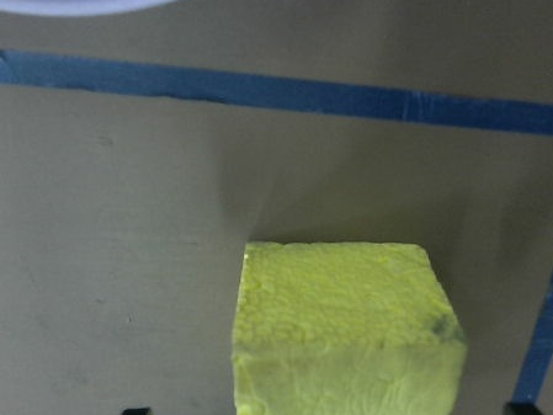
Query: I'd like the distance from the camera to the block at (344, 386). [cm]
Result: around 14.3 centimetres
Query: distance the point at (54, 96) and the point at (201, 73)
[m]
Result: around 0.046 metres
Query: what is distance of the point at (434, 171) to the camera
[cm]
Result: around 18.2 centimetres
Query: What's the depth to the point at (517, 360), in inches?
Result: around 8.3 inches
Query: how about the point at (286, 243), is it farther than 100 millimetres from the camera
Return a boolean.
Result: true
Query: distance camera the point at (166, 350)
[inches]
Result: around 8.3 inches
